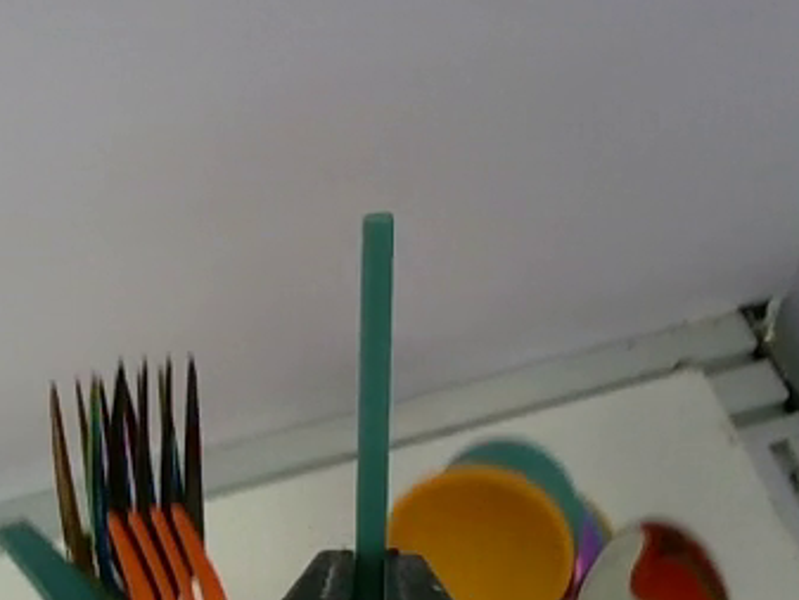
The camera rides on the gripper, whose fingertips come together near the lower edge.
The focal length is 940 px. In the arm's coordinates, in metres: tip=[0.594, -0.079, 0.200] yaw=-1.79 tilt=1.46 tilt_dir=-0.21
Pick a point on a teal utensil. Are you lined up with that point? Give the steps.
Teal utensil: pixel (72, 598)
Going straight down, the gripper lands at: (366, 572)
Offset right in the image ≈ -0.074 m
Offset up in the image ≈ 0.025 m (as if seen from straight overhead; perspective puts the point's pixel below the landing spot)
Image right, in the arm's axes = (cos(yaw), sin(yaw)) = (cos(-1.79), sin(-1.79)) = (-0.217, -0.976)
Image up, in the arm's axes = (-sin(yaw), cos(yaw)) = (0.976, -0.217)
Move = offset right * image right + offset up * image up = -0.074 * (-0.217, -0.976) + 0.025 * (0.976, -0.217) = (0.040, 0.067) m
Goal = tip + move = (0.594, -0.079) + (0.040, 0.067) = (0.634, -0.012) m
Distance to move = sqrt(0.040^2 + 0.067^2) = 0.078 m
Lined up (within 0.02 m)? 0.078 >= 0.02, so no
